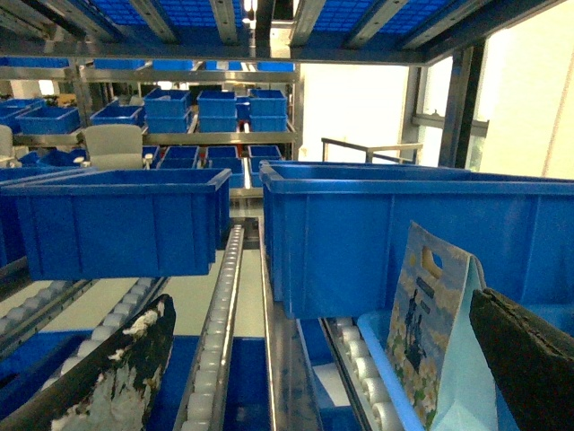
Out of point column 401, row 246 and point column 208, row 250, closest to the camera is point column 401, row 246.
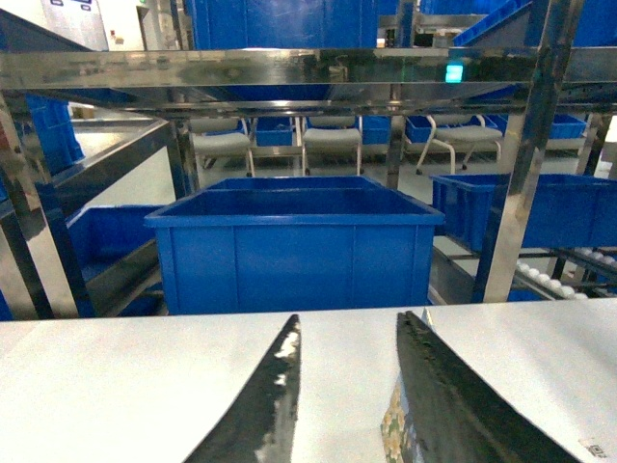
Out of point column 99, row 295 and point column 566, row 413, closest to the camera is point column 566, row 413.
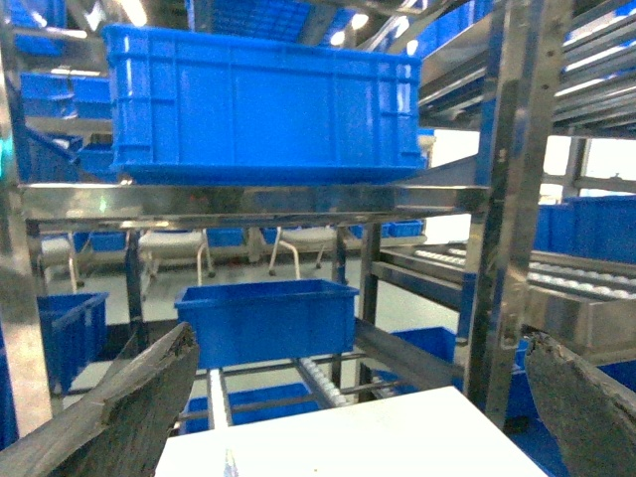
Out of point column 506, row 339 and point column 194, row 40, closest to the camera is point column 194, row 40.
